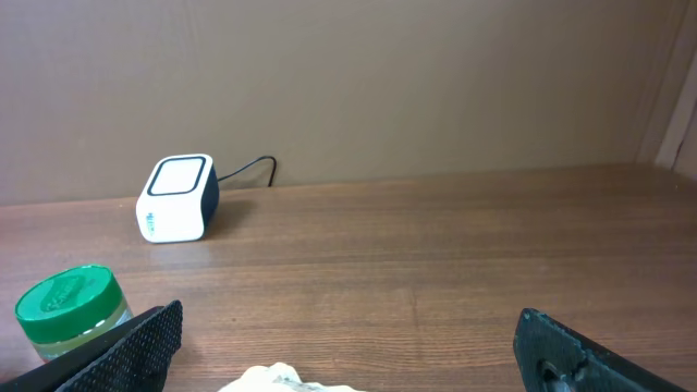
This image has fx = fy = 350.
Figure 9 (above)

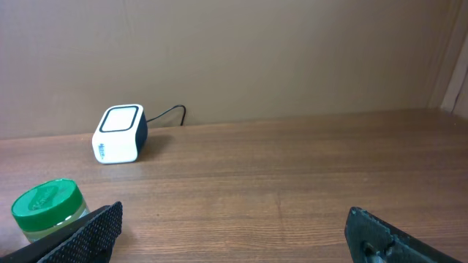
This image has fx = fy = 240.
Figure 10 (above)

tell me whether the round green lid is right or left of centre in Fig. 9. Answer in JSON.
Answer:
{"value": "left"}
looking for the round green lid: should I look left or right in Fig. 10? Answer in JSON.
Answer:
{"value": "left"}
